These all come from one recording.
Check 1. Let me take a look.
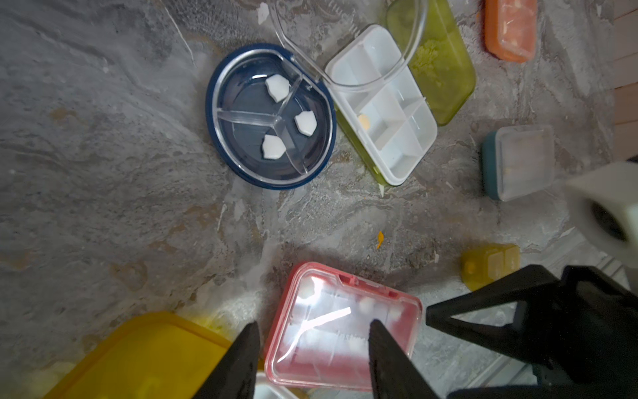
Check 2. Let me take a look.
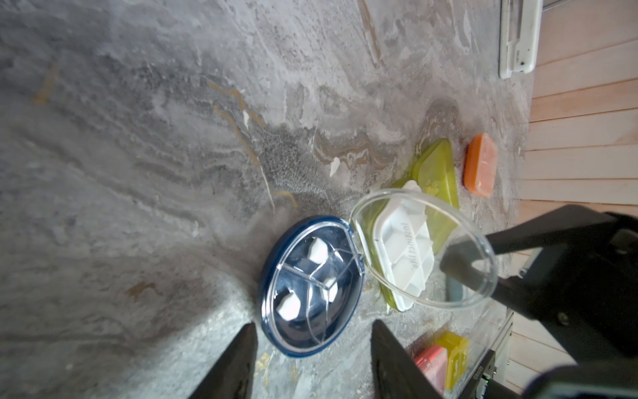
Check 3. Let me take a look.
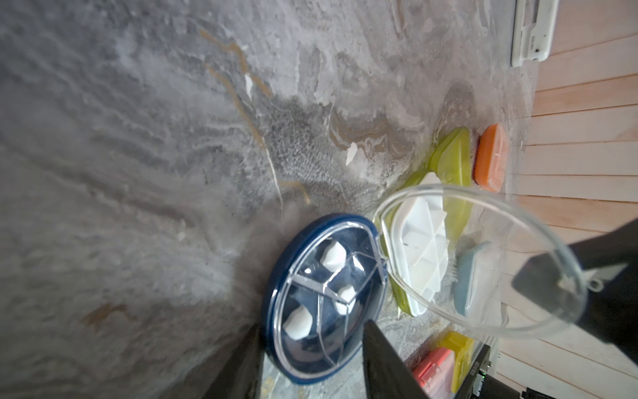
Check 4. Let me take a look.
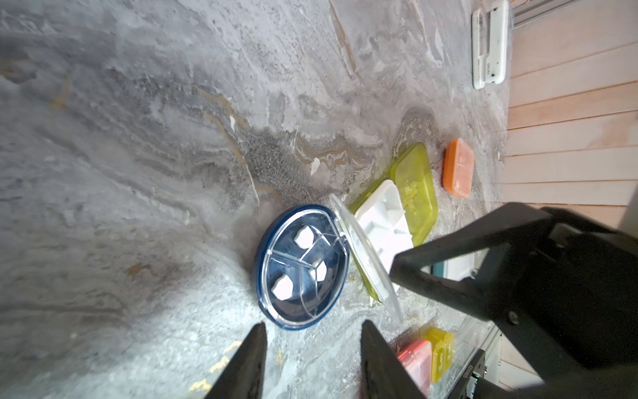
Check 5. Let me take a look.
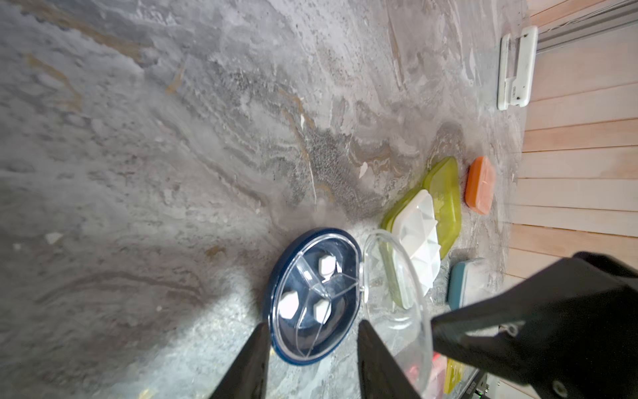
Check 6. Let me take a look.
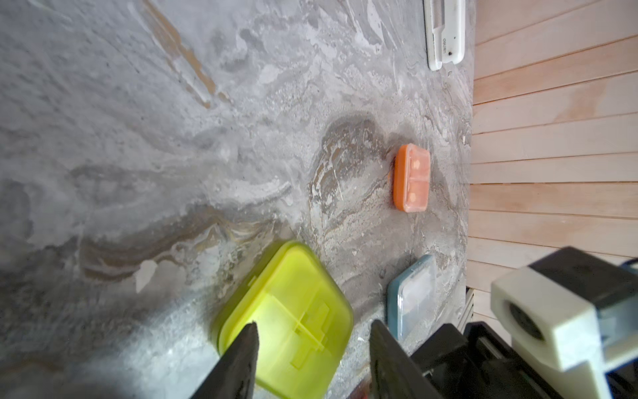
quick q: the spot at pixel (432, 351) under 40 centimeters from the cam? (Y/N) Y.
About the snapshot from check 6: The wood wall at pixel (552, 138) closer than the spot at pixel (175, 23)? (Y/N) N.
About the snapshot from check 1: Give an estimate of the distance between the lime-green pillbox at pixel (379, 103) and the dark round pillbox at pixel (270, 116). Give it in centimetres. 7.6 centimeters.
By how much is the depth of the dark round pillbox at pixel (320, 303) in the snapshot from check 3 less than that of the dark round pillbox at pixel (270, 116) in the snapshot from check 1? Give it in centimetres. 2.6 centimeters.
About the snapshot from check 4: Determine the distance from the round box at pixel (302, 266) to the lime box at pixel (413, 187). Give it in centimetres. 16.8 centimeters.
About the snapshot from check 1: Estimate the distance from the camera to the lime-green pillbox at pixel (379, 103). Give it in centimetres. 15.4 centimeters.
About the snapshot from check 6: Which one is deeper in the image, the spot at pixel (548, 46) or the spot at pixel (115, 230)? The spot at pixel (548, 46).
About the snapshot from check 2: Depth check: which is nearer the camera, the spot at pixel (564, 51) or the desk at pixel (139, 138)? The desk at pixel (139, 138).
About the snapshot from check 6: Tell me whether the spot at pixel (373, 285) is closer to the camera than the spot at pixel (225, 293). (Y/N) N.
